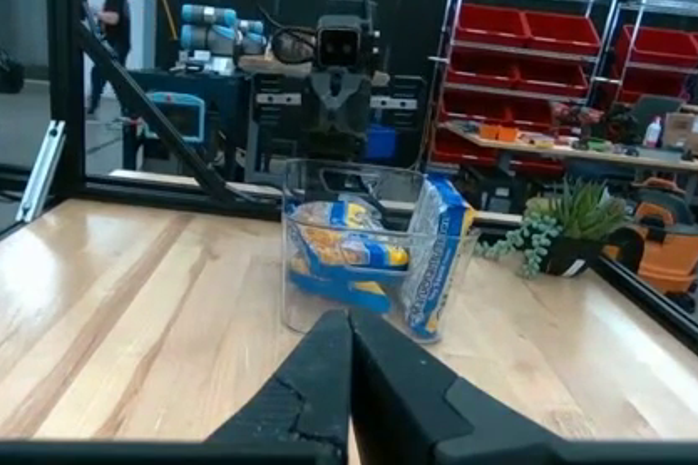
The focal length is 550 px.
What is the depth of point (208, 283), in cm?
54.5
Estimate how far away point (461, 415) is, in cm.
6.4
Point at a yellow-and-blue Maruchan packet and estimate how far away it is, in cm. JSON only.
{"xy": [349, 256], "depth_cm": 44.5}
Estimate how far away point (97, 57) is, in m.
0.70
